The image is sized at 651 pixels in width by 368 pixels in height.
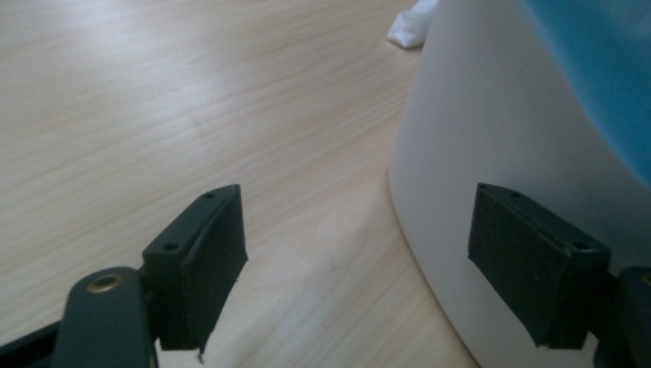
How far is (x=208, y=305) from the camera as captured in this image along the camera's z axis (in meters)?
0.07

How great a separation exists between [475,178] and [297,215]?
3.91 inches

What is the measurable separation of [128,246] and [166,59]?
0.16 m

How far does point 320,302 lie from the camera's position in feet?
0.49

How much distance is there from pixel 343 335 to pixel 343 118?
5.59 inches

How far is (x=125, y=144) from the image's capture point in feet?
0.64

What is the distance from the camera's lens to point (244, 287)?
15.1 centimetres

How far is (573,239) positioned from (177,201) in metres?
0.17

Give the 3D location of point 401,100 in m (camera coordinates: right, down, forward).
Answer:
(0.058, -0.064, 0.254)

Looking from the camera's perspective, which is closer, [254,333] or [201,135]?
[254,333]

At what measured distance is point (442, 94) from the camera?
0.362ft

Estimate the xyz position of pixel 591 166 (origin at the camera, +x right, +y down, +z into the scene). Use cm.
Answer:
(5.8, -0.4, 7.2)

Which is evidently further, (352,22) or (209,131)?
(352,22)

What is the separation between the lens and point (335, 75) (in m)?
0.26

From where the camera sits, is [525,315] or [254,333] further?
[254,333]

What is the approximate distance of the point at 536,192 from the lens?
85mm

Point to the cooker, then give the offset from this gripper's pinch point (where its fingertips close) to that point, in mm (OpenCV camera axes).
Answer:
(492,154), offset (38, -16, -19)

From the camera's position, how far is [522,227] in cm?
7.5
